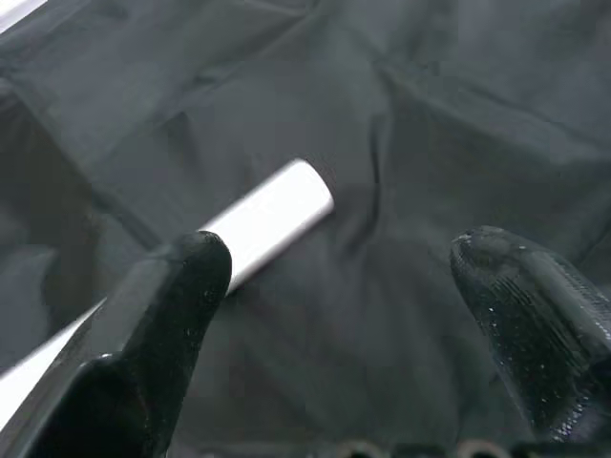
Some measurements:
Query: Guess how far the surface at (x=370, y=159) is from the lens.
Result: 21.6 cm
Query: The surface at (x=155, y=364): less than 2.7 cm from camera? Write 1 for yes and 0 for no.
Result: 0
Query: Estimate depth: the surface at (x=119, y=322).
Result: 6.2 cm
Query: Estimate the extra distance from the camera to the surface at (x=496, y=131) compared with the surface at (x=527, y=254).
Result: 13.7 cm
Query: Do you think the surface at (x=385, y=279) or the surface at (x=492, y=270) is closer to the camera?
Result: the surface at (x=492, y=270)
